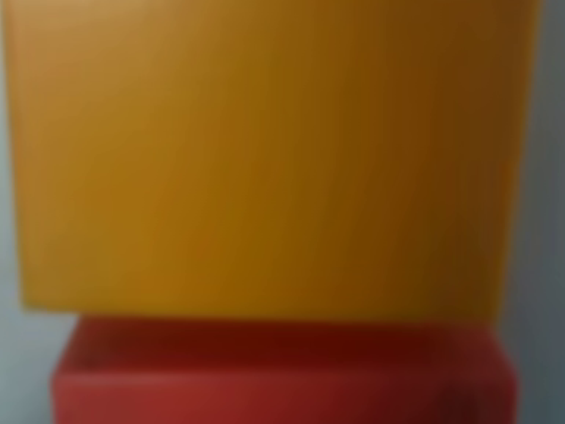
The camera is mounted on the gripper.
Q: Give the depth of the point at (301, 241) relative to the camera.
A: 3.2 inches
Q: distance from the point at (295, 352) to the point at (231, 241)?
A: 0.6 inches
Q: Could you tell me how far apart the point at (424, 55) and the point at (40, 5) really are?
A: 1.3 inches
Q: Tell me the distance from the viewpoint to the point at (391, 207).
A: 3.1 inches
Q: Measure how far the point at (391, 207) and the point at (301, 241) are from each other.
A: 0.3 inches
